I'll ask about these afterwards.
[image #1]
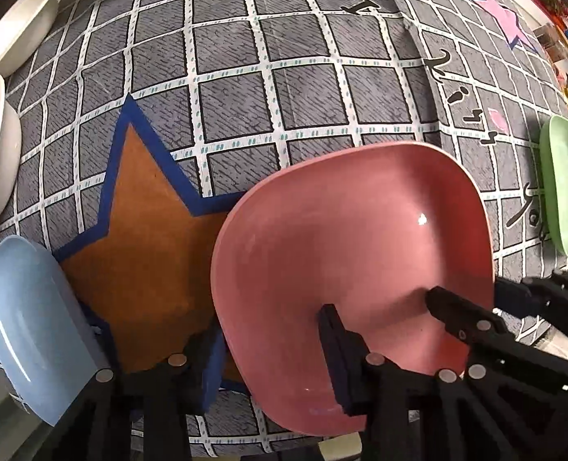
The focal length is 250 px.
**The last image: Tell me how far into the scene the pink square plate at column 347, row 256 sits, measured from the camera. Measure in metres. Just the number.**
0.126

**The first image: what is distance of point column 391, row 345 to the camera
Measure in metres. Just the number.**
0.129

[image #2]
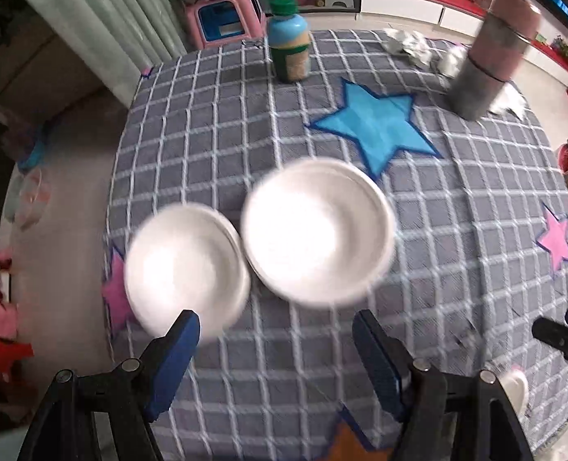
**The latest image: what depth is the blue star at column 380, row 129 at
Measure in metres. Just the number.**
0.295

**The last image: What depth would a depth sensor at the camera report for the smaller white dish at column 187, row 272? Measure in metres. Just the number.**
0.264

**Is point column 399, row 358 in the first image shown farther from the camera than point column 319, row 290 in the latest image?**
no

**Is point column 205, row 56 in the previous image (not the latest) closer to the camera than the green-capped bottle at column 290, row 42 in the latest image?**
yes

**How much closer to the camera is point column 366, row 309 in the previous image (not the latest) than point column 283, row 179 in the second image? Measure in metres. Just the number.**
0.129

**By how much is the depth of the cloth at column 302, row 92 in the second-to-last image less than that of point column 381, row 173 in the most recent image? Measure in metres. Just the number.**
0.153

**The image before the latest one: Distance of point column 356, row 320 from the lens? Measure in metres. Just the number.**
0.127

